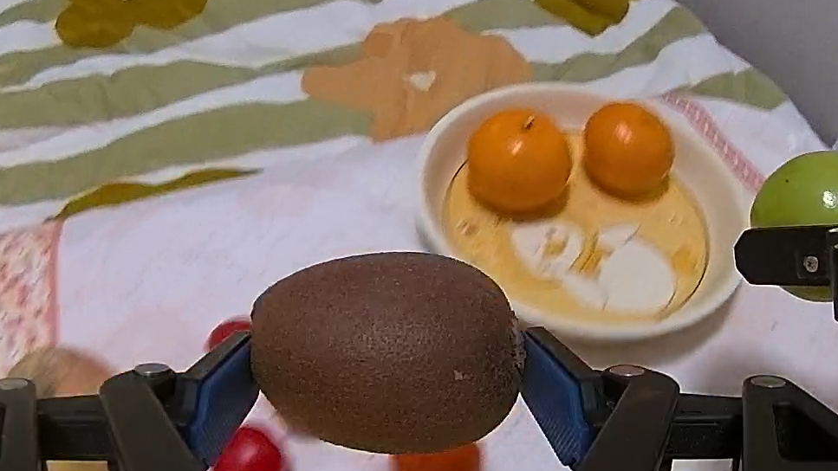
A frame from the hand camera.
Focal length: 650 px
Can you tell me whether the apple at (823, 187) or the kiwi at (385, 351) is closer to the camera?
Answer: That's the kiwi.
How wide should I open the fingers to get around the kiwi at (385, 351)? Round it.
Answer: I'd put it at 6 centimeters.
